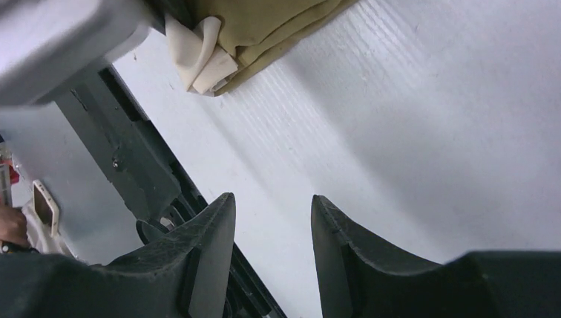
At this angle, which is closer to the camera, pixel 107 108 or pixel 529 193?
pixel 529 193

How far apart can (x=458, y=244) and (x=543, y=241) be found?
0.117 ft

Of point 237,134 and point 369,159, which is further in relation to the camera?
point 237,134

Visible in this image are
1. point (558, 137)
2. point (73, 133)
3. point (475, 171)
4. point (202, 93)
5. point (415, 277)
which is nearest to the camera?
point (415, 277)

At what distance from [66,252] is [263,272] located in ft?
2.548

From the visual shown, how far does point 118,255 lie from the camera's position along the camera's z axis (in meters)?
0.525

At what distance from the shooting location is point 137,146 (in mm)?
340

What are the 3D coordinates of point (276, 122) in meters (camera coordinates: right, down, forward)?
(-0.003, -0.024, 0.210)

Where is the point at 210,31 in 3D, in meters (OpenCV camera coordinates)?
(-0.042, -0.076, 0.193)

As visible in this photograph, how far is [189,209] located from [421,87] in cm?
25.4

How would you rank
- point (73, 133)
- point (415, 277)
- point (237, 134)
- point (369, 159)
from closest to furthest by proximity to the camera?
point (415, 277) < point (369, 159) < point (237, 134) < point (73, 133)

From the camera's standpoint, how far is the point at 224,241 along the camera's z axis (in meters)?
0.115

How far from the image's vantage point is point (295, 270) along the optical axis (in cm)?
25.6

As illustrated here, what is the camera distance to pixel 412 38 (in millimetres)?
143

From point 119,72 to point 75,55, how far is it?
0.272m

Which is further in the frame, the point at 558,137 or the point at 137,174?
the point at 137,174

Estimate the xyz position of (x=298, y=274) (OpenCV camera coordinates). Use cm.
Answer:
(1.4, 9.2, 25.5)

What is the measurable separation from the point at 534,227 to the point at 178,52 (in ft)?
0.681

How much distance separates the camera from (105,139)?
0.379 m

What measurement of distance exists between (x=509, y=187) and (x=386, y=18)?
9.3cm

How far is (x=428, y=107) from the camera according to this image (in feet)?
0.492

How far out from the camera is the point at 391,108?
161 millimetres

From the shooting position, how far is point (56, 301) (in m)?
0.033
